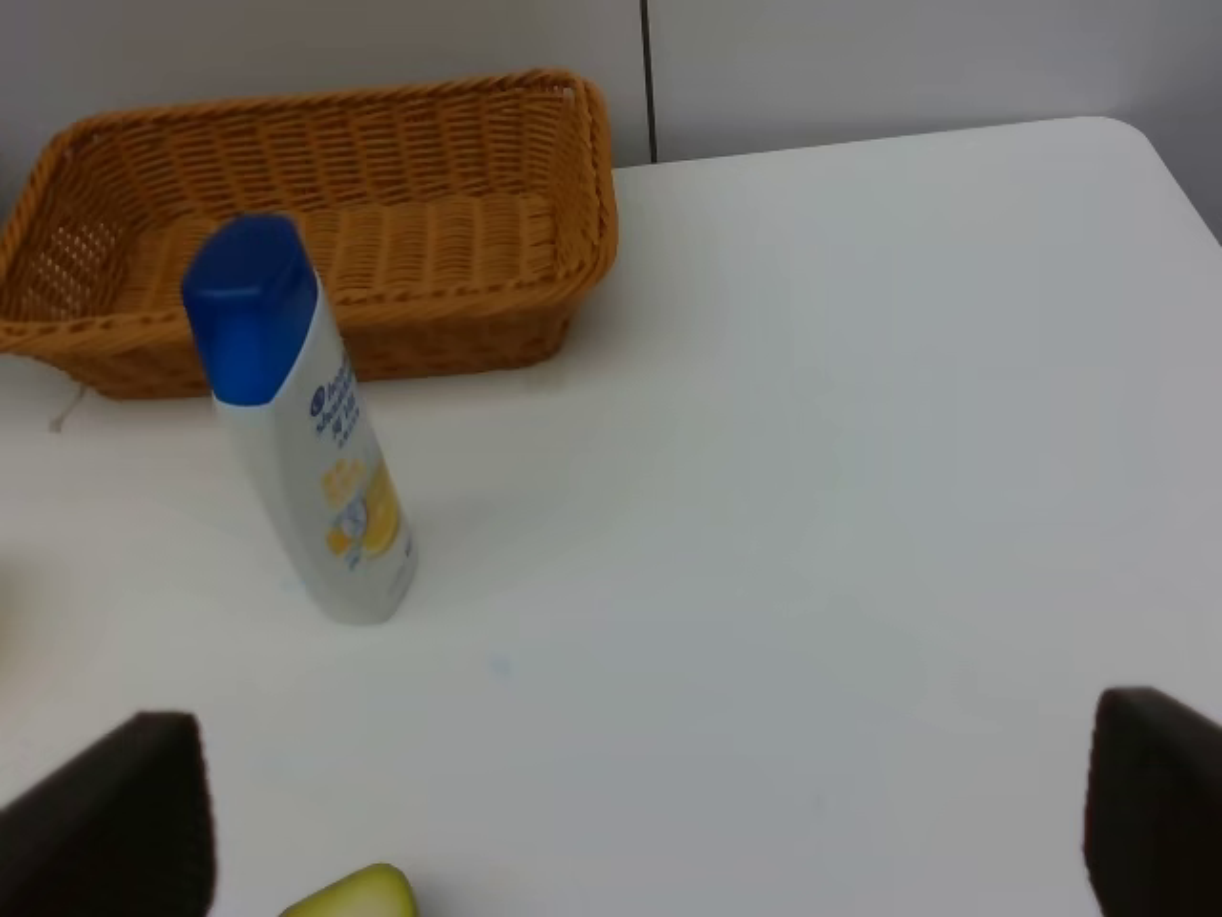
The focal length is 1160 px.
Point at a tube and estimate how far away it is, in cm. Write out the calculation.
Pixel: (306, 423)
Edge pixels: (235, 447), (359, 402)
Apparent span = √((359 - 235)² + (447 - 402)²) = 132 px
Real span ≈ 4.6 cm
Depth = focal length · real span / apparent span = 1160 · 4.6 / 132 = 40.4 cm
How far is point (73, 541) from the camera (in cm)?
52.5
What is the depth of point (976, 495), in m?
0.499
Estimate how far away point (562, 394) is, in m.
0.566
